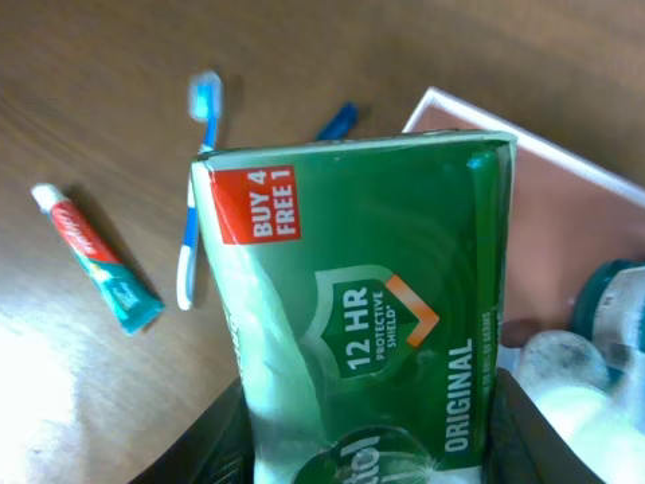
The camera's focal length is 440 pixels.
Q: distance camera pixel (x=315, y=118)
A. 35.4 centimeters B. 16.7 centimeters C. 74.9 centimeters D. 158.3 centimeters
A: A.
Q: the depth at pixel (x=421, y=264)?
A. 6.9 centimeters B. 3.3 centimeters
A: A.
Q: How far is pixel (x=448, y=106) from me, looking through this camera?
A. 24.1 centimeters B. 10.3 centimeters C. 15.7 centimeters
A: A.
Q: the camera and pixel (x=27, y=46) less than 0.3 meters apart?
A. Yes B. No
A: B.
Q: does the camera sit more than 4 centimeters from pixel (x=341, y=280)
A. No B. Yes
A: B.
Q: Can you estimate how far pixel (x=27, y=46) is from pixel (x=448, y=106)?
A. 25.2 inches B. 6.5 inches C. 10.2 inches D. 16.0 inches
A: D.
